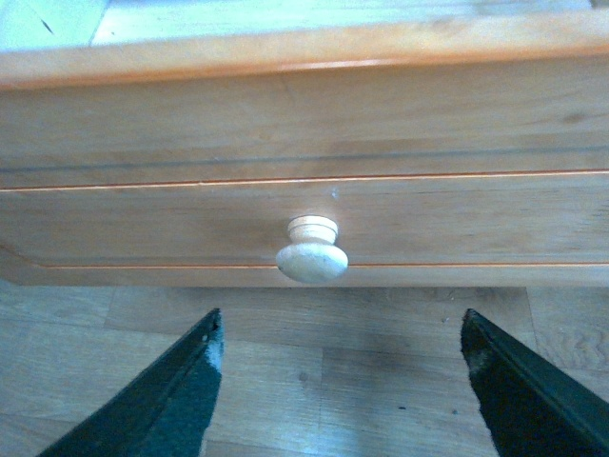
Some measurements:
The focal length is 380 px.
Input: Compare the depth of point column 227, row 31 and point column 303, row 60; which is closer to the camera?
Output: point column 303, row 60
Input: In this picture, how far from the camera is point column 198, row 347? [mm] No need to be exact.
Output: 81
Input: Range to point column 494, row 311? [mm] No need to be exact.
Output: 441
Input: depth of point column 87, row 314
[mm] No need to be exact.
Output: 493
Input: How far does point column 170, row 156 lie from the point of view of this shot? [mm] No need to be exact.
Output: 107
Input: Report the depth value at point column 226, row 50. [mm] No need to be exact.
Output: 82
